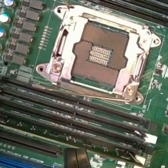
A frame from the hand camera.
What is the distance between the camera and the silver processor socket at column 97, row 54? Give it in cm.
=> 22.1
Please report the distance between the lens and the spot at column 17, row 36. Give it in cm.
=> 20.8
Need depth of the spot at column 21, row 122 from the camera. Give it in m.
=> 0.203
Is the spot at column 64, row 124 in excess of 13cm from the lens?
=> yes
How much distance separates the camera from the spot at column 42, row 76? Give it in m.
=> 0.216
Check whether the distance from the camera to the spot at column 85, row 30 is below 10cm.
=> no
